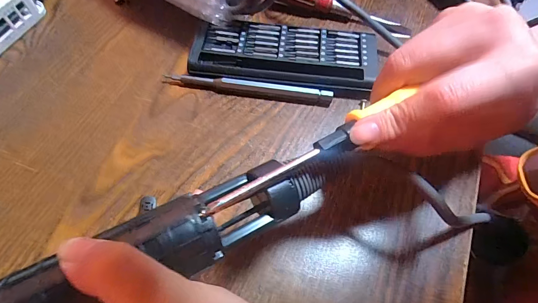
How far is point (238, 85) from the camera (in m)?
0.255
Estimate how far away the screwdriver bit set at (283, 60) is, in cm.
27.4
